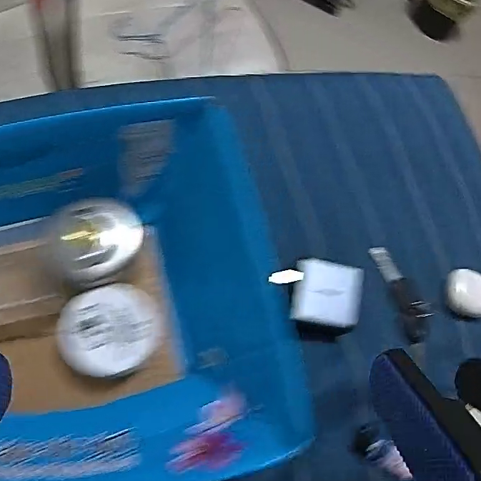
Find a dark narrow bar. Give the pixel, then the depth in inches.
(400, 295), 15 inches
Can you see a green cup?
no
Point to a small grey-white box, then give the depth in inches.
(326, 299), 14 inches
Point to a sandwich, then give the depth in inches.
I don't see a sandwich.
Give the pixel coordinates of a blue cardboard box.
(229, 238)
